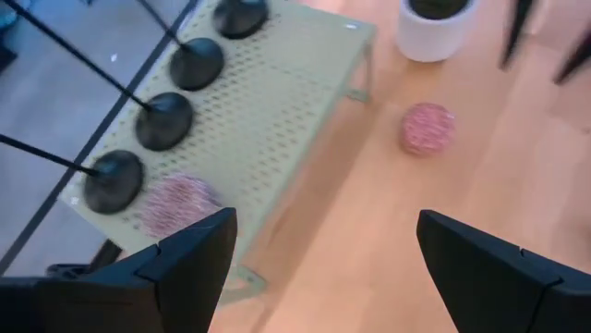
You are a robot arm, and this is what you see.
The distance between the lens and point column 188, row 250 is 72 mm.
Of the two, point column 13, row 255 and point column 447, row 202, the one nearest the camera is point column 447, row 202.
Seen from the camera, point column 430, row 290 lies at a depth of 338 mm.
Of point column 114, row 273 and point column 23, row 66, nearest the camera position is point column 114, row 273.
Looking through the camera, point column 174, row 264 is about 66 mm away.
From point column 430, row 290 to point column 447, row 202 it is 107 mm.
